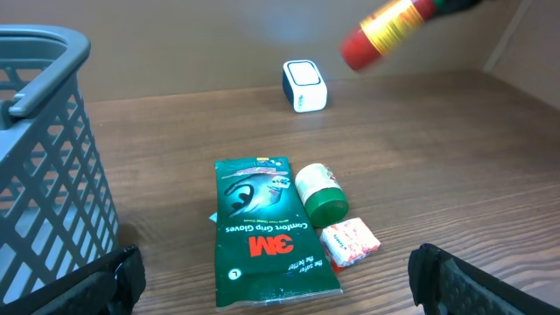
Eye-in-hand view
### how far past the spot at pixel (72, 193) is the spot at pixel (507, 165), depth-wise
Report lengths in m.
0.343

### Tell me the distance between the spot at pixel (264, 282) and the spot at pixel (529, 95). Report lengths in m.
1.006

### How far from the spot at pixel (68, 20) is the spot at pixel (507, 165) in m?
0.969

